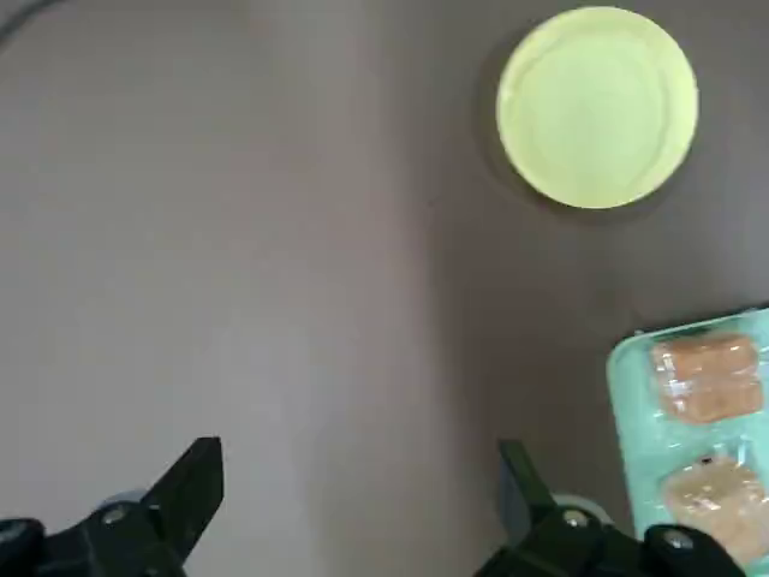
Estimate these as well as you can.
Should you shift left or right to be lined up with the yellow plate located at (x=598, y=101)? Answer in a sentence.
The yellow plate located at (x=598, y=101) lies to the gripper's right.

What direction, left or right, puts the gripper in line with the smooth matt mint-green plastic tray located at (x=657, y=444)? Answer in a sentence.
To bring the tool in line with the smooth matt mint-green plastic tray located at (x=657, y=444), nudge it right.

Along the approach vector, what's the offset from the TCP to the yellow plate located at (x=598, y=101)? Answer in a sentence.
Measured along the approach axis, the fingertips are short of the yellow plate located at (x=598, y=101) by 321 mm.

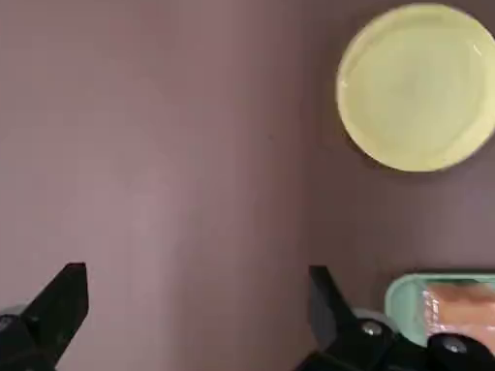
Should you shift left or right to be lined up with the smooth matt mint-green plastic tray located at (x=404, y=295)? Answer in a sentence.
The smooth matt mint-green plastic tray located at (x=404, y=295) lies to the gripper's right.

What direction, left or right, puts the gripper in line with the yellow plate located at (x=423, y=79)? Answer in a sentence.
To bring the tool in line with the yellow plate located at (x=423, y=79), nudge it right.

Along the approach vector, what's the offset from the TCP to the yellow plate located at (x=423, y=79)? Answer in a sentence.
Measured along the approach axis, the fingertips are short of the yellow plate located at (x=423, y=79) by 294 mm.

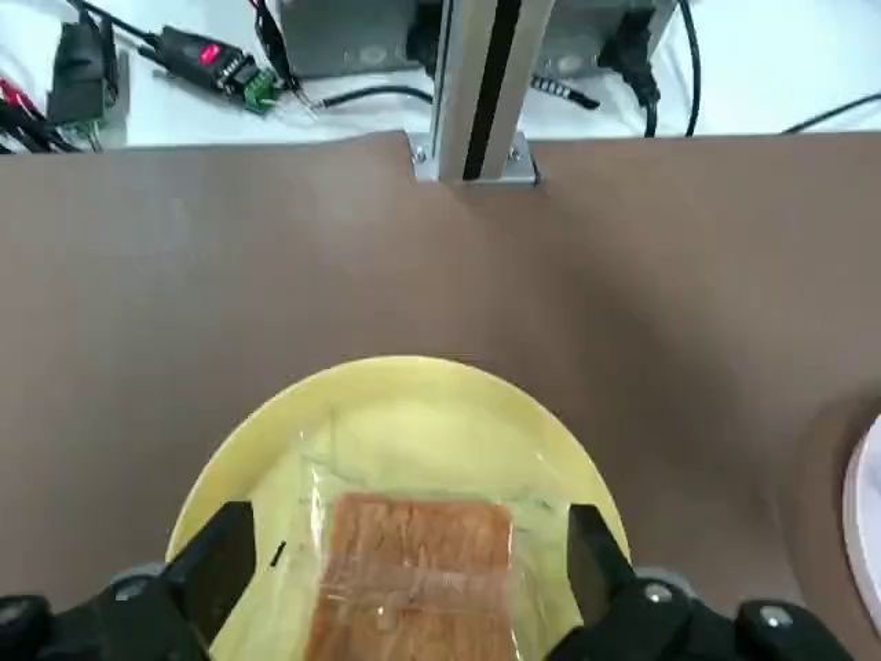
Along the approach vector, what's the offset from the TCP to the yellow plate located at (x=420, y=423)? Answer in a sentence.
Measured along the approach axis, the fingertips are short of the yellow plate located at (x=420, y=423) by 94 mm.

